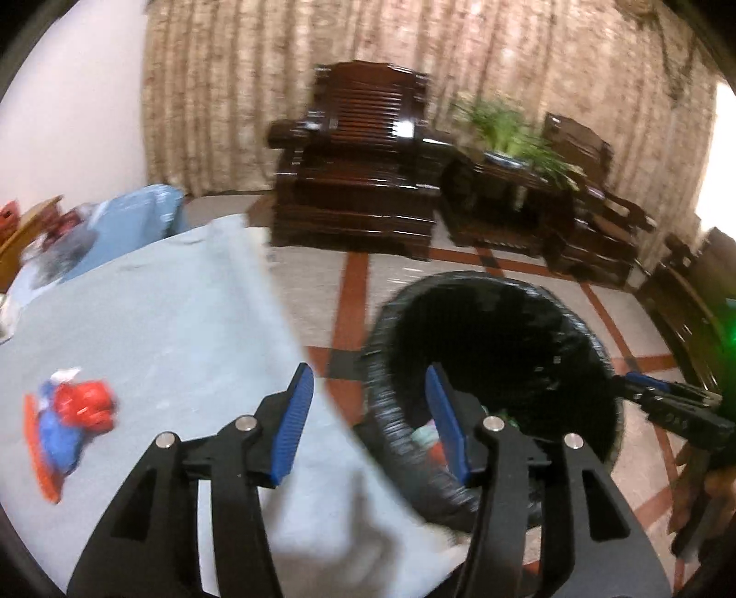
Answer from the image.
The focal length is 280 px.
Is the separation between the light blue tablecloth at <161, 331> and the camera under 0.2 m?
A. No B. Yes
A. No

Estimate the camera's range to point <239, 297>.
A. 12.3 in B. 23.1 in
A. 12.3 in

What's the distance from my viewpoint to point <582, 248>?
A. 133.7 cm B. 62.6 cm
A. 133.7 cm

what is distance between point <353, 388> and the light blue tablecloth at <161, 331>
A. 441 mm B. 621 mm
B. 621 mm

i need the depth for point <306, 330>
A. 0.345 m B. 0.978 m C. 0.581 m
B. 0.978 m

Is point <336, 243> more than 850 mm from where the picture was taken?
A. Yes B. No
A. Yes

